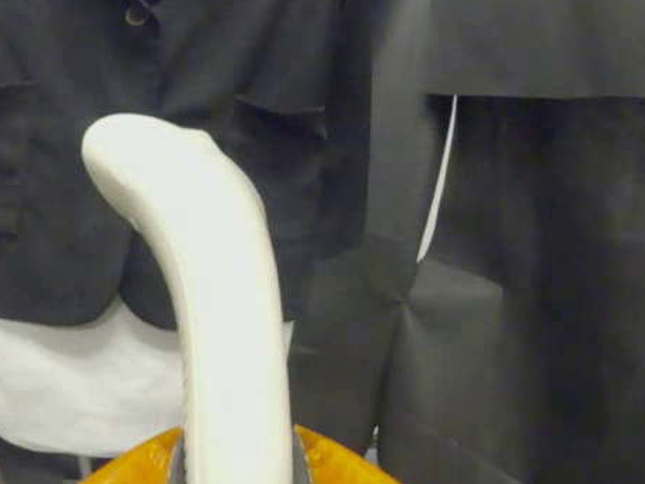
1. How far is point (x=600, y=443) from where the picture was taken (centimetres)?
About 55.8cm.
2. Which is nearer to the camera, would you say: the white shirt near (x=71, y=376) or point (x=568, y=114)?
It looks like the white shirt near (x=71, y=376) is nearer.
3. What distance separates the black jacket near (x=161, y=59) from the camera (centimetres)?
Roughly 36.0cm.
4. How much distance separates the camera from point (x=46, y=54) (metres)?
Somewhere near 0.323m.
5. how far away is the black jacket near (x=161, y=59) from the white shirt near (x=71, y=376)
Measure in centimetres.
Around 36.0cm.
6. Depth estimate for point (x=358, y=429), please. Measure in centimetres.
That's 110.6cm.
